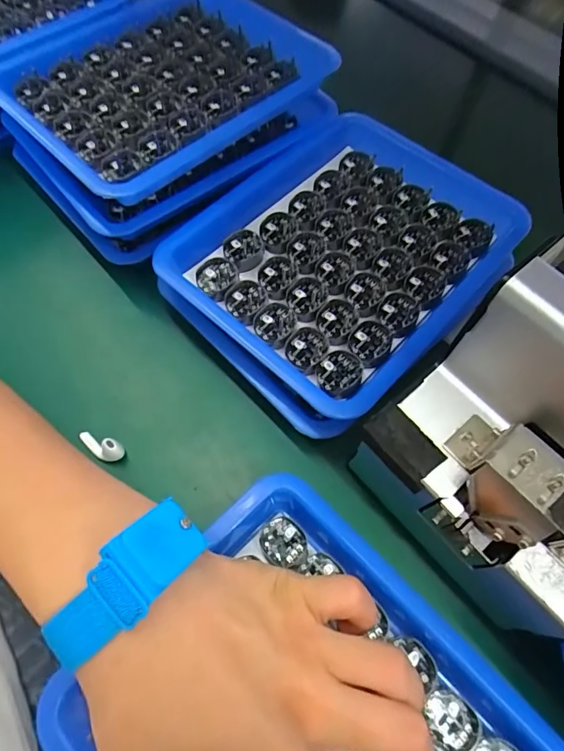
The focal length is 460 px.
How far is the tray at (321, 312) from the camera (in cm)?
31.5
